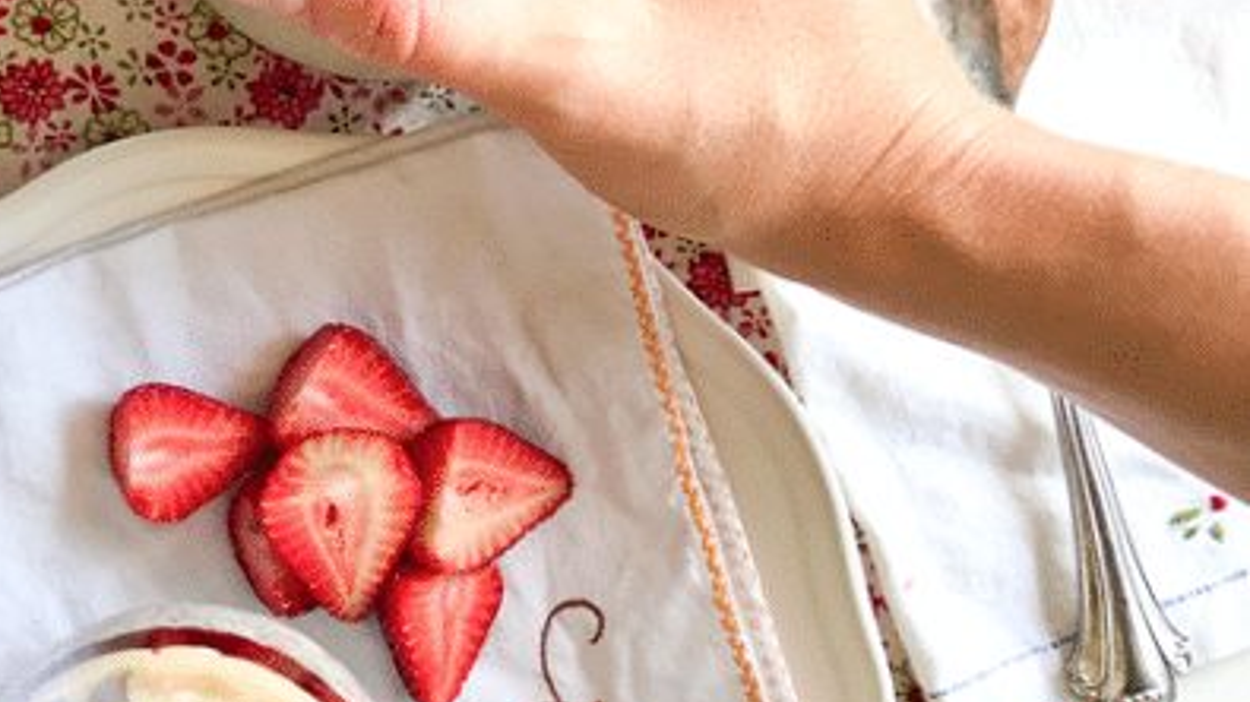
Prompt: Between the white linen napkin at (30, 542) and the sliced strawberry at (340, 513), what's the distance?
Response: Around 5.2 cm, point to point.

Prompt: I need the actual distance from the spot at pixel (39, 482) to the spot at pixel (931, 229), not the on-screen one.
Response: It comes to 15.1 cm.

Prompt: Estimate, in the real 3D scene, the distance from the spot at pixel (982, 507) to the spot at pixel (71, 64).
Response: Close to 17.1 cm.

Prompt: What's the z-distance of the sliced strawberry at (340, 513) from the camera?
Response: Somewhere near 60.4 cm.

